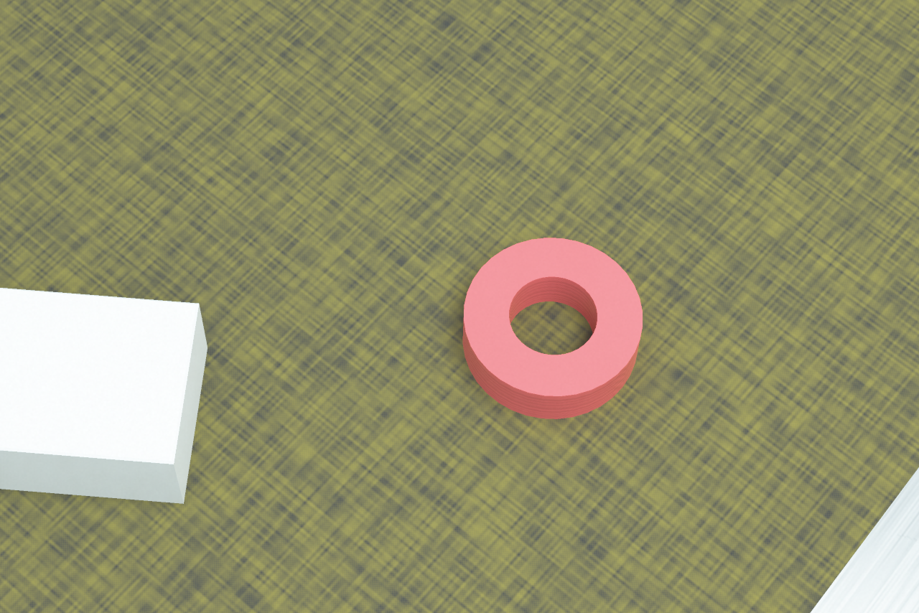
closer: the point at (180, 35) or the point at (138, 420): the point at (138, 420)
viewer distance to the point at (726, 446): 76 cm
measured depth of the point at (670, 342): 78 cm
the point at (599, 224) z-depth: 80 cm
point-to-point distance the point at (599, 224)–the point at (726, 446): 10 cm
